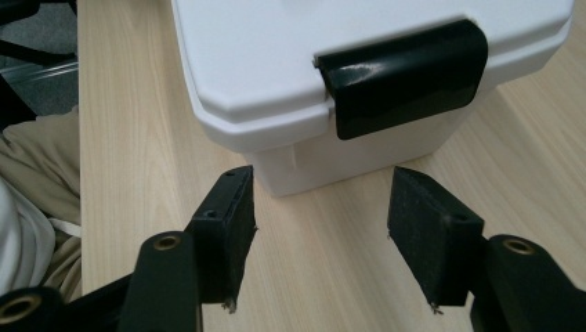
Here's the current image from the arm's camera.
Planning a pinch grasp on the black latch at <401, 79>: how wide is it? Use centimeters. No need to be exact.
It's about 4 cm across.
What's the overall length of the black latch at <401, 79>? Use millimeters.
Maybe 64 mm.
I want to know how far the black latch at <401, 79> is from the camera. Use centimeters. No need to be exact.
Looks like 12 cm.
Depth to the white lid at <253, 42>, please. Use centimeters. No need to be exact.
13 cm from the camera.
